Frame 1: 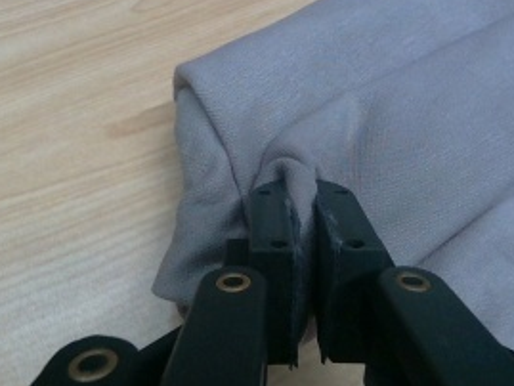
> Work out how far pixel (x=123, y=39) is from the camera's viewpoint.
16.3 cm
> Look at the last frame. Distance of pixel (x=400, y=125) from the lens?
12.3 cm
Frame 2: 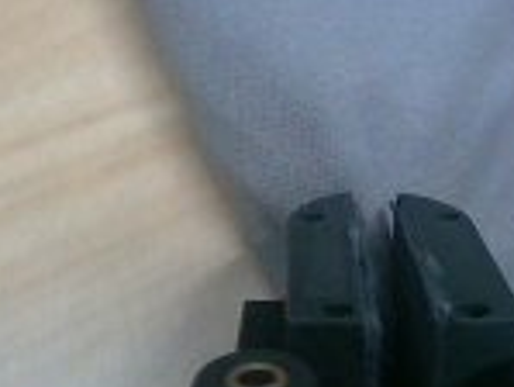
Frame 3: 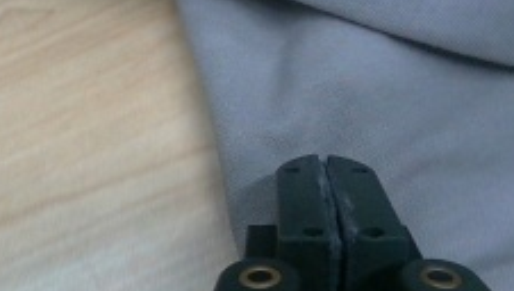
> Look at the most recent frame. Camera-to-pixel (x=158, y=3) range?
15.4 cm
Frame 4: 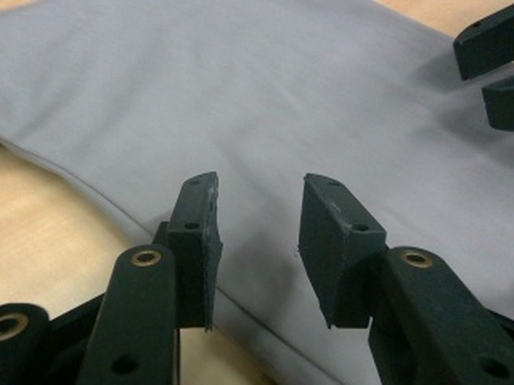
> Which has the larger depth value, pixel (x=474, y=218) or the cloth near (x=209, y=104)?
the cloth near (x=209, y=104)
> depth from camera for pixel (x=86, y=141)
15.8 cm
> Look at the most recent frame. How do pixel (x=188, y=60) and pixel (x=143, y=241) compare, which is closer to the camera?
pixel (x=143, y=241)
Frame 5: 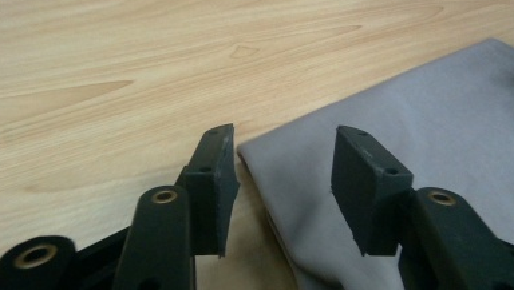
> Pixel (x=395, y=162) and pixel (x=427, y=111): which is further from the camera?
pixel (x=427, y=111)
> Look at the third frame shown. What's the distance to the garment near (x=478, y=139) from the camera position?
11.2 cm
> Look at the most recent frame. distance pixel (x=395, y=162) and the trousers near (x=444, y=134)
12.5 cm
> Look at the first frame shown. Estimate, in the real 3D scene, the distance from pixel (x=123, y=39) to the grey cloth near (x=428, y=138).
11.9 cm
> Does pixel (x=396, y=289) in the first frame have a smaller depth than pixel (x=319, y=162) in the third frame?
yes
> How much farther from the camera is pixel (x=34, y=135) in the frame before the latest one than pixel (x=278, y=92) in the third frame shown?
3.5 cm
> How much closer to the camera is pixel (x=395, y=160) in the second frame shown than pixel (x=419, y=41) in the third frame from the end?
2.0 cm
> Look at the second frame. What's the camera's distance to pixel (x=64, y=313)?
11.7 cm
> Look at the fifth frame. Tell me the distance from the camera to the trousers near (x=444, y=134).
17.7 cm
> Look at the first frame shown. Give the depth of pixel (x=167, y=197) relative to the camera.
12.8 cm
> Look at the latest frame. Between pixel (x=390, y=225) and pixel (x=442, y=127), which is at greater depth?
pixel (x=442, y=127)
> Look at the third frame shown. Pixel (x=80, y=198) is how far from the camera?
12.1 cm
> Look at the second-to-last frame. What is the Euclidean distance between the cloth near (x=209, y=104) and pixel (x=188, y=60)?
3.9 cm
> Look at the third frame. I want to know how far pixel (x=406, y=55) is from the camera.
13.0 cm
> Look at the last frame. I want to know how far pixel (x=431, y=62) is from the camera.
21.4 cm
